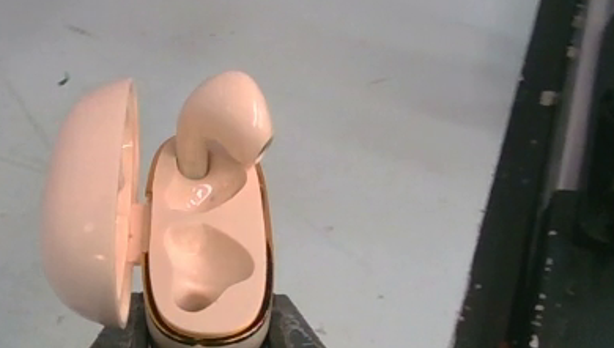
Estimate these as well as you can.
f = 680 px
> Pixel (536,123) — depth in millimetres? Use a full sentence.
The scene depth at pixel (536,123) is 436 millimetres.
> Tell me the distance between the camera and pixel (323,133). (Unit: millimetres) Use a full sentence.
Pixel (323,133) lies at roughly 393 millimetres from the camera.
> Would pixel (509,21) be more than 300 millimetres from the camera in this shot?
Yes.
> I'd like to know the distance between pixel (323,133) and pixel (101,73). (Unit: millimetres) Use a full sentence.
A string stretched from pixel (323,133) to pixel (101,73) would measure 139 millimetres.
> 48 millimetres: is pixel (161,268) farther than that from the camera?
Yes.
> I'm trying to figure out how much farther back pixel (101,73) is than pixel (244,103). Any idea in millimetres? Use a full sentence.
Seen from the camera, pixel (101,73) lies further off than pixel (244,103) by about 278 millimetres.
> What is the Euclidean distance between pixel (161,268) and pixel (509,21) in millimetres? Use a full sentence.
The estimated distance from pixel (509,21) to pixel (161,268) is 421 millimetres.
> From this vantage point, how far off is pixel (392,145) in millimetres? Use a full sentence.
From where the picture was taken, pixel (392,145) is about 393 millimetres away.
